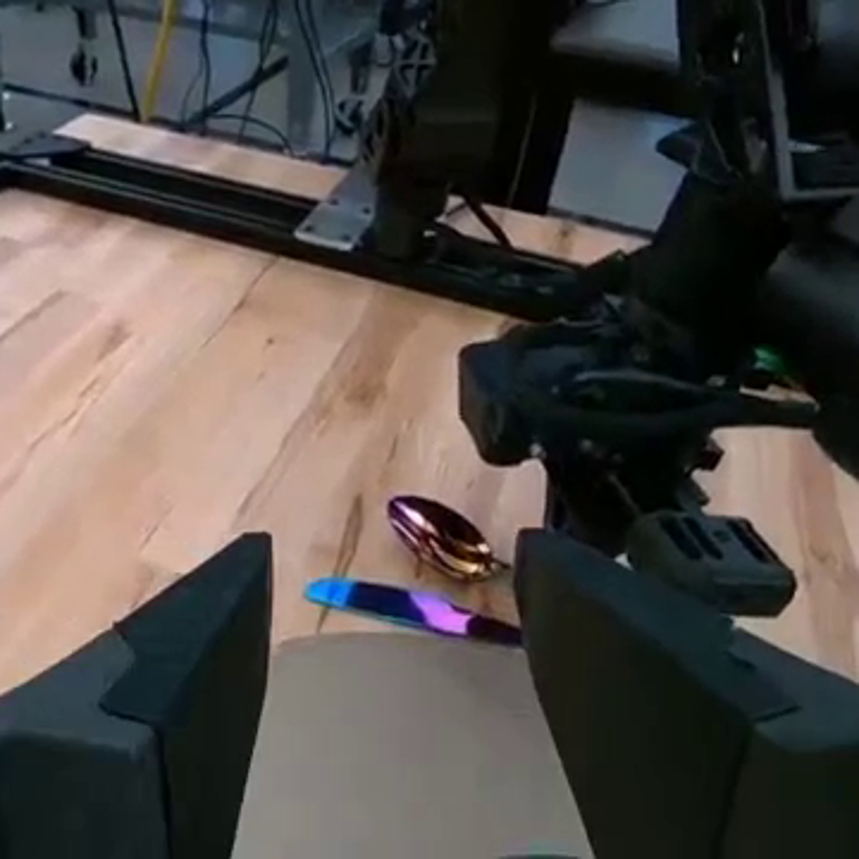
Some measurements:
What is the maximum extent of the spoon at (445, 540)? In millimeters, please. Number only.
69

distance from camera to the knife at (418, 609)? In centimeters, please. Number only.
39.3

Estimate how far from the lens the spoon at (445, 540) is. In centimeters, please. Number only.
41.6

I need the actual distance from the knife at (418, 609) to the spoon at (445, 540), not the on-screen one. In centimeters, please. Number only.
4.3

